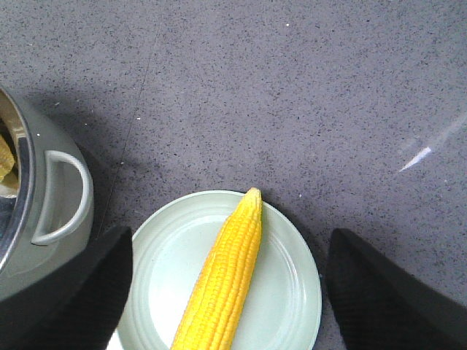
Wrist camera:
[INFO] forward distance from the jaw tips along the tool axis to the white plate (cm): 17.3
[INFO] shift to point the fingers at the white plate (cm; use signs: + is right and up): 4.9, -19.3
